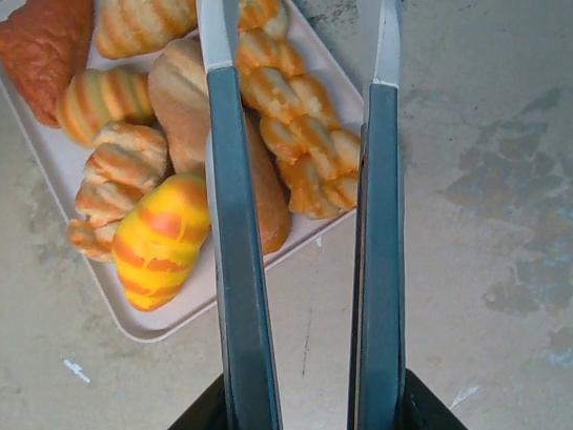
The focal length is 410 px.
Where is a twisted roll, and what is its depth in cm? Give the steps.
Location: (315, 151)
Endpoints: (262, 135), (331, 106)
Size in the image = sqrt((331 - 262)^2 + (135 - 106)^2) = 75 px
Real size ≈ 5.8 cm
Distance from the camera = focal length * real size / size in the image = 410 * 5.8 / 75 = 31.7 cm
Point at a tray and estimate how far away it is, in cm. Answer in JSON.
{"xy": [61, 158], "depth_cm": 38.3}
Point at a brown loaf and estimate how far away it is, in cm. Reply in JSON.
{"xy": [178, 84], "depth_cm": 31.2}
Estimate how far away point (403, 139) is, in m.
0.327
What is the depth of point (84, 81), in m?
0.332
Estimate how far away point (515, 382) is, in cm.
29.1
